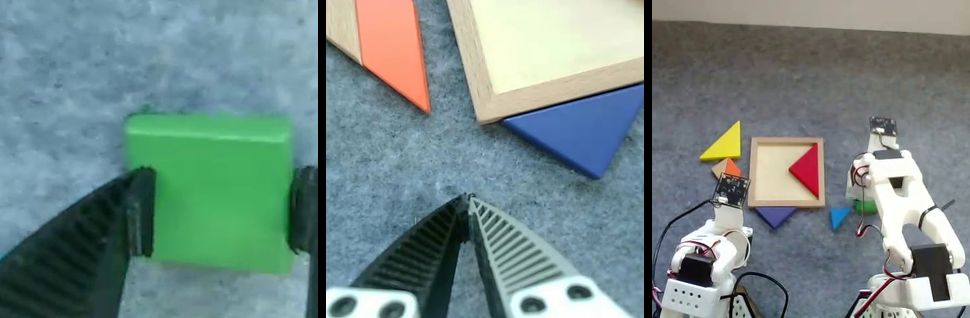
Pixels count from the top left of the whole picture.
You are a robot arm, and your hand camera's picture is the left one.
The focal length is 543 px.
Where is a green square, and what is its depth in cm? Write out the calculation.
Location: (211, 181)
Edge pixels: (207, 266), (210, 116)
Apparent span = √((210 − 207)² + (266 − 116)²) = 150 px
True span ≈ 3.5 cm
Distance from the camera = focal length × true span / apparent span = 543 × 3.5 / 150 = 12.7 cm
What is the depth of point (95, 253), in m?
0.10
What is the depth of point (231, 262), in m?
0.12
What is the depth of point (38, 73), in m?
0.12
